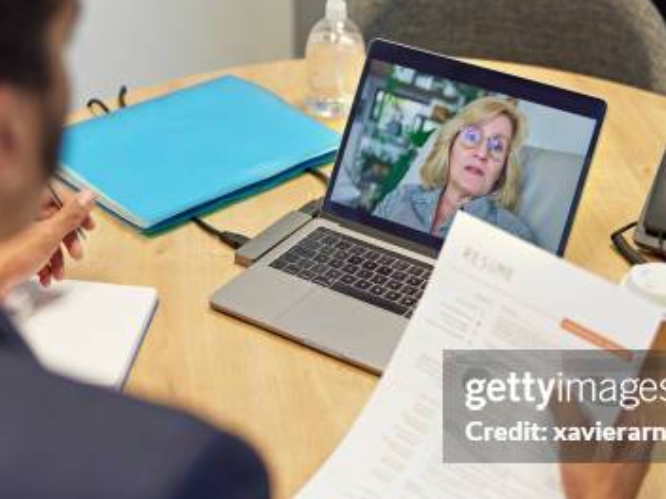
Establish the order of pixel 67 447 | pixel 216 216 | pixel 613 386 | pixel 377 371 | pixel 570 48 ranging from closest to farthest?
pixel 67 447 → pixel 613 386 → pixel 377 371 → pixel 216 216 → pixel 570 48

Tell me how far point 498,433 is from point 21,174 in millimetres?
516

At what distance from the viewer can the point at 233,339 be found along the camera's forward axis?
3.89ft

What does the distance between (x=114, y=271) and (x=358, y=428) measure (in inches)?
16.2

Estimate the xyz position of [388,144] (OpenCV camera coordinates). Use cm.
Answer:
(6, -12, 128)

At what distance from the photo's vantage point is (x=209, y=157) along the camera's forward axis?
4.94 ft

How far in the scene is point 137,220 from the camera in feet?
4.52

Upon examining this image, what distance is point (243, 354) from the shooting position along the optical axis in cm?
116

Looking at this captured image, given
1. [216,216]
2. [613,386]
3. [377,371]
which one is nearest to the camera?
[613,386]

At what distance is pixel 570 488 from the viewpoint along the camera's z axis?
0.93 meters

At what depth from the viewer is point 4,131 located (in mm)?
612

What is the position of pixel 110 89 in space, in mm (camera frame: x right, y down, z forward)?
(-527, -378, 2697)

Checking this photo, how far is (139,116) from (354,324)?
0.58 m

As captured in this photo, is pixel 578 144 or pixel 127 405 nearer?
pixel 127 405

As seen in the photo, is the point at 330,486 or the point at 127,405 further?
the point at 330,486

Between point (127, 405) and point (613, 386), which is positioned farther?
point (613, 386)

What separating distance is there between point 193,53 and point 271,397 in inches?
74.3

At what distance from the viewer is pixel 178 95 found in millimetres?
1668

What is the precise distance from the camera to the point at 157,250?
1348 millimetres

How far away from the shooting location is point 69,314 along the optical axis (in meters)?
1.21

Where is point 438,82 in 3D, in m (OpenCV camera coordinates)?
(0.12, -0.18, 1.25)

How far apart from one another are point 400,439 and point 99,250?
0.51m

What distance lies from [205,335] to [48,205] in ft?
0.91
